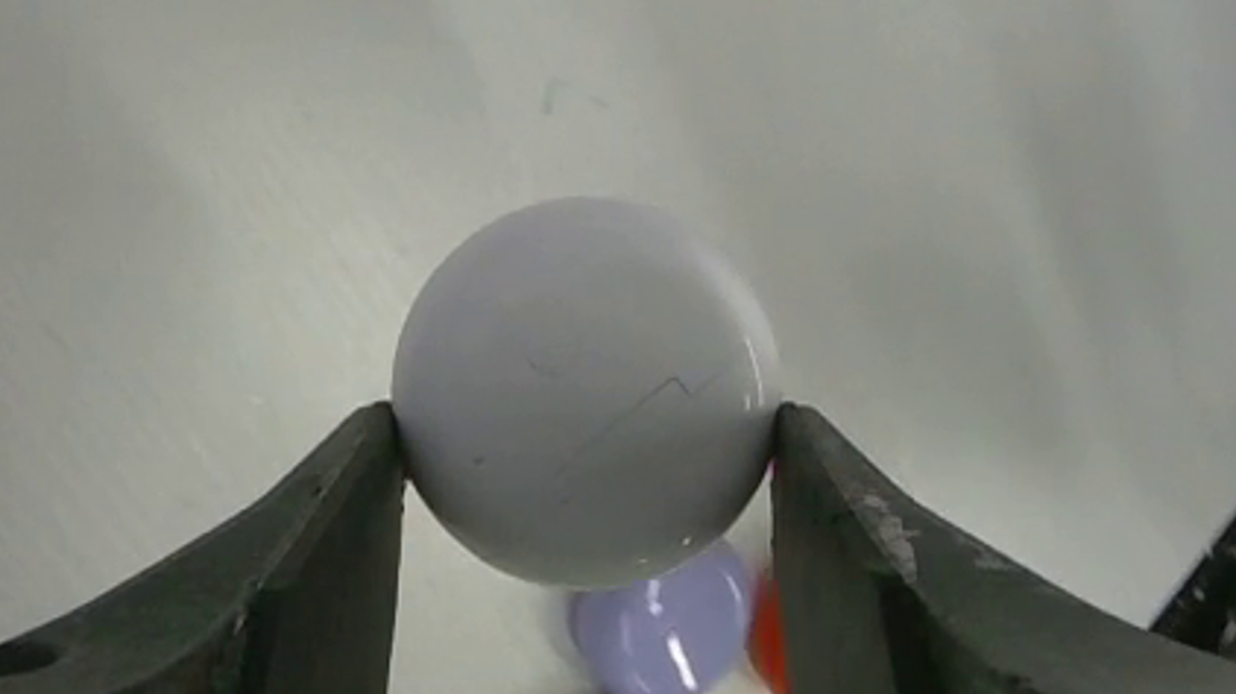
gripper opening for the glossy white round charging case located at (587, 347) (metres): 0.047
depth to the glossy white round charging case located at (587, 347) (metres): 0.134
